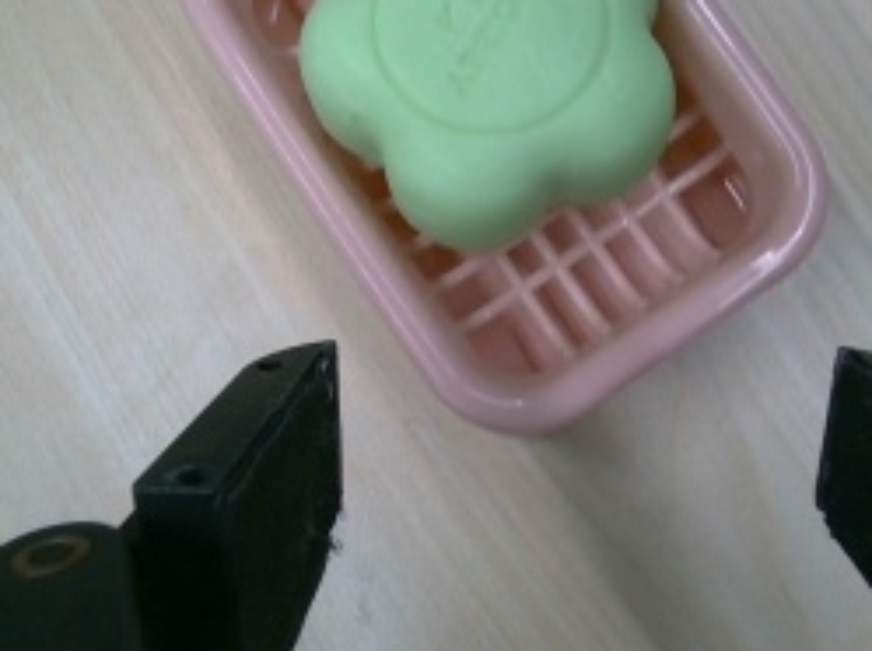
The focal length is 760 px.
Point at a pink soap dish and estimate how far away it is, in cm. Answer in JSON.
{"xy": [537, 323], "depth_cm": 15.7}
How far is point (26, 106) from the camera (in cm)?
18.0
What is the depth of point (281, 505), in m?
0.077
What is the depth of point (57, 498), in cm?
17.2
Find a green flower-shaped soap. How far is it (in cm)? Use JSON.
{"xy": [488, 78], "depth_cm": 12.3}
